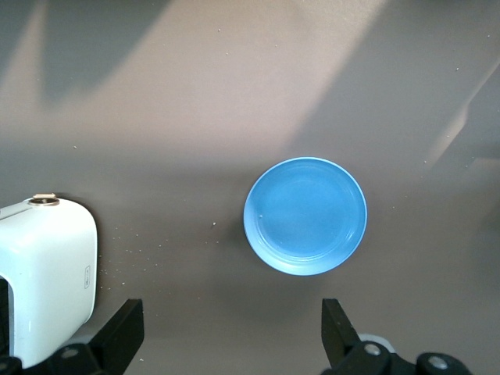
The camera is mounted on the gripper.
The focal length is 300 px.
Is there more horizontal room between the white toaster and the right edge of the photo than between it and the left edge? -> Yes
Pushing the white toaster rightward: does that bring it nearer the image centre? -> Yes
